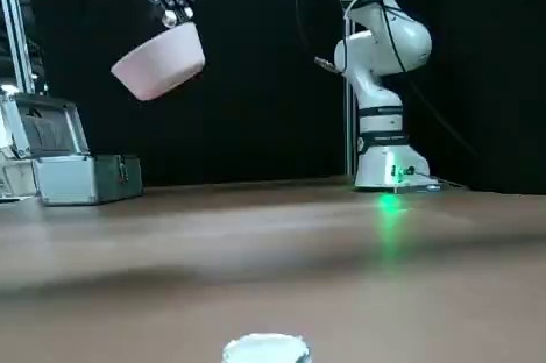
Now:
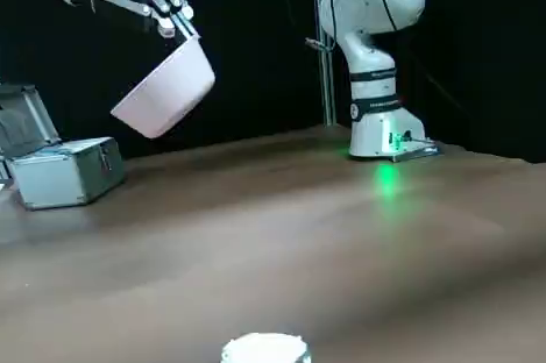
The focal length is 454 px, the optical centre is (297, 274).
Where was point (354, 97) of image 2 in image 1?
[361, 130]
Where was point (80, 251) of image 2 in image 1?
[70, 224]
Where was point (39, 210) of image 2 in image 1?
[55, 206]
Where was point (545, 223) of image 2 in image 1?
[520, 222]
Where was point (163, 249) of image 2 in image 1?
[144, 225]
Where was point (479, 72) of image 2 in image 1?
[481, 112]
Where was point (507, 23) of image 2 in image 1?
[506, 64]
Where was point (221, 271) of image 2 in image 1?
[186, 235]
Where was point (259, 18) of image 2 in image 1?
[290, 73]
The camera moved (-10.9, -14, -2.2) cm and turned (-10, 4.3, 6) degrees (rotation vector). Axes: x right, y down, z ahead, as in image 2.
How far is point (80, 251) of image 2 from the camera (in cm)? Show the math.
Same point in image 1: (70, 224)
Lens distortion: small
With the camera's turn undone = (70, 224) rotated by (10, -4.3, -6) degrees = (9, 166)
Parallax in y = 166 - 251 = -85 px
Pixels from centre = 166 - 274 = -108 px
Depth = (focal length × move down - pixels from centre × move ahead) / parallax = (454 × (-14) - (-108) × (-2.2)) / (-85) = (-6356 - 237.6) / (-85) = -6593.6 / (-85) = 77.6 cm
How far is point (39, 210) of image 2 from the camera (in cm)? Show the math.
Same point in image 1: (55, 206)
Lens distortion: small
With the camera's turn undone = (55, 206) rotated by (10, -4.3, -6) degrees = (-12, 147)
Parallax in y = 147 - 210 = -63 px
Pixels from centre = 147 - 274 = -127 px
Depth = (focal length × move down - pixels from centre × move ahead) / parallax = (454 × (-14) - (-127) × (-2.2)) / (-63) = (-6356 - 279.4) / (-63) = -6635.4 / (-63) = 105.3 cm
